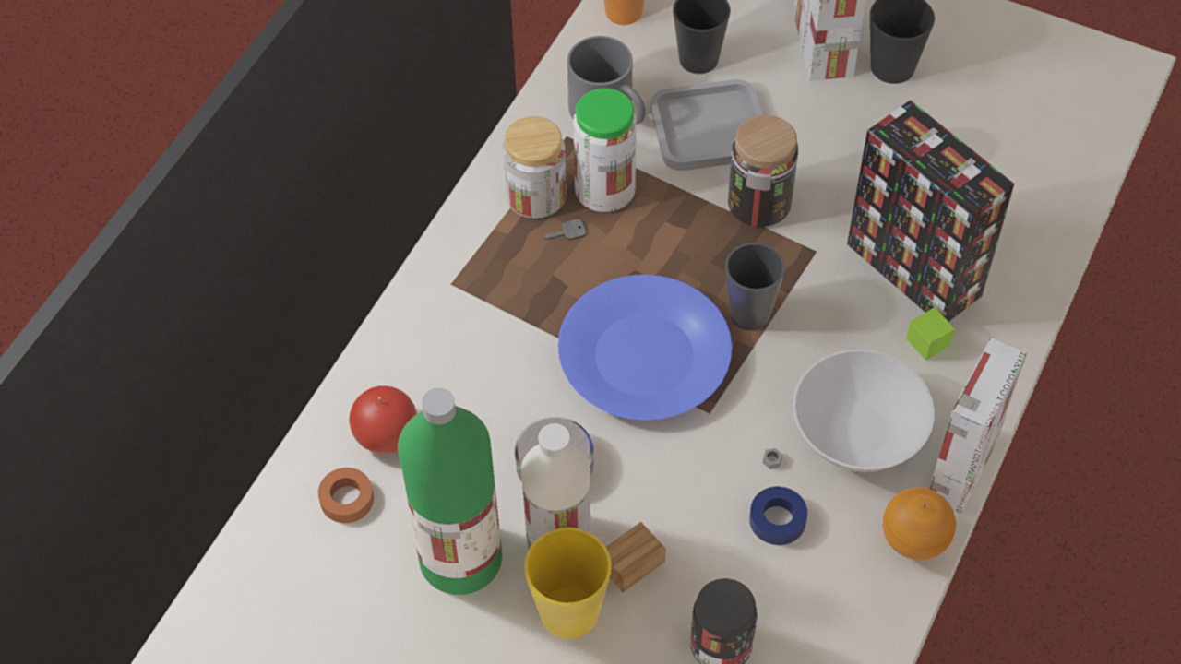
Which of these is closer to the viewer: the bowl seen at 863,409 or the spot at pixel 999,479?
the bowl seen at 863,409
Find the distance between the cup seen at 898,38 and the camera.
2.25 m
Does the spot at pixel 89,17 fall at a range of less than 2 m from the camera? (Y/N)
N
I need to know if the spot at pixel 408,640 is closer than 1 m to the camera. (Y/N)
N
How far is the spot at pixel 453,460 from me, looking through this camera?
1.75 m
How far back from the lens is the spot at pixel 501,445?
2.05 m
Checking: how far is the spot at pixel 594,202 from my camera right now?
2.21 m
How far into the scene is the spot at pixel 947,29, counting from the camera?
2.39 m
